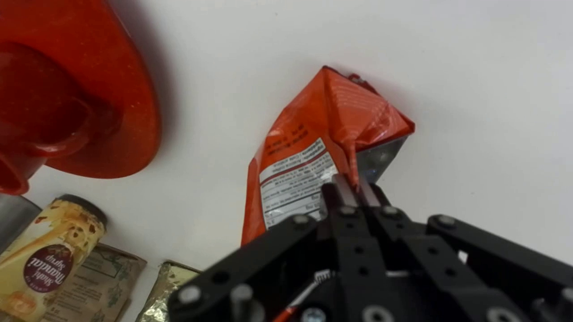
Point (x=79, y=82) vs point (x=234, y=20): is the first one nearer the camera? No
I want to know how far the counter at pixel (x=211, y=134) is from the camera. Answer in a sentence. Measured from the camera, the counter at pixel (x=211, y=134) is 27.2 centimeters away.
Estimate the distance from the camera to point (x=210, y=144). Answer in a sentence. As far as I can tell, point (x=210, y=144) is 28.2 centimeters from the camera.
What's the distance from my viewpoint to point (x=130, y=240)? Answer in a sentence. From where the picture was taken, point (x=130, y=240) is about 48.7 centimeters away.
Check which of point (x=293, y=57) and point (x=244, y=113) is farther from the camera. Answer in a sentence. In terms of distance to the camera, between point (x=293, y=57) and point (x=244, y=113) the larger belongs to point (x=244, y=113).
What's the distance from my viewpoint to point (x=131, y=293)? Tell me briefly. The depth of point (x=131, y=293) is 52.5 centimeters.
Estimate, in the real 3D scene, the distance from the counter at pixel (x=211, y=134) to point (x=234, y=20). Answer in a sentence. Between the counter at pixel (x=211, y=134) and point (x=234, y=20), the distance is 10.3 centimeters.
